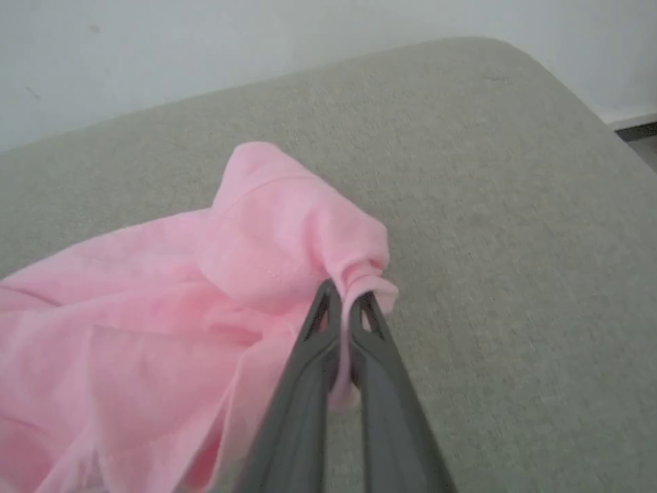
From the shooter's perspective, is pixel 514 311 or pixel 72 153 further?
pixel 72 153

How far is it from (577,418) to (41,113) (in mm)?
667

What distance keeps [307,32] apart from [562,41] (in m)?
0.371

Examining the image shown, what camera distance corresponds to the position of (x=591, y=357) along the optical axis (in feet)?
0.482

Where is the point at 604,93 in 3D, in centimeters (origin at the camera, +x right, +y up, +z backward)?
(47.5, 26.5, -55.6)

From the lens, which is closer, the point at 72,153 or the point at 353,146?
the point at 353,146

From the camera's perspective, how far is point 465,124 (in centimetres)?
26.2

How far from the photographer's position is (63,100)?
1.566 feet

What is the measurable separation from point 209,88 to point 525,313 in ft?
1.597

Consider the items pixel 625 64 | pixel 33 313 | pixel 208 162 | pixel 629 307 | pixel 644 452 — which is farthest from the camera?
pixel 625 64

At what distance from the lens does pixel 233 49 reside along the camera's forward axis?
456mm

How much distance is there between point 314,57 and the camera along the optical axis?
1.548 ft

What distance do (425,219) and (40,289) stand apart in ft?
0.829

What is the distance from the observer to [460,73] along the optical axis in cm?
30.7

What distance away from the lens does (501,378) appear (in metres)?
0.149

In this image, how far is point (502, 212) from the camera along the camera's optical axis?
207mm

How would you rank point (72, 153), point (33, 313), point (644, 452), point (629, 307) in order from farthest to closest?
1. point (72, 153)
2. point (33, 313)
3. point (629, 307)
4. point (644, 452)

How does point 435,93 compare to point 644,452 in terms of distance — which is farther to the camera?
point 435,93

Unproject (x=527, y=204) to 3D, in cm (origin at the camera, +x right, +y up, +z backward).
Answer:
(12.7, 2.7, -20.9)

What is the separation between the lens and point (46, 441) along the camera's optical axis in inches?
6.85

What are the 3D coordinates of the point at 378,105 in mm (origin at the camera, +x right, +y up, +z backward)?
(43, 118, -289)

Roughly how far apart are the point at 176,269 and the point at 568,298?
222mm

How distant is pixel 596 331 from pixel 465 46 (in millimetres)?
309
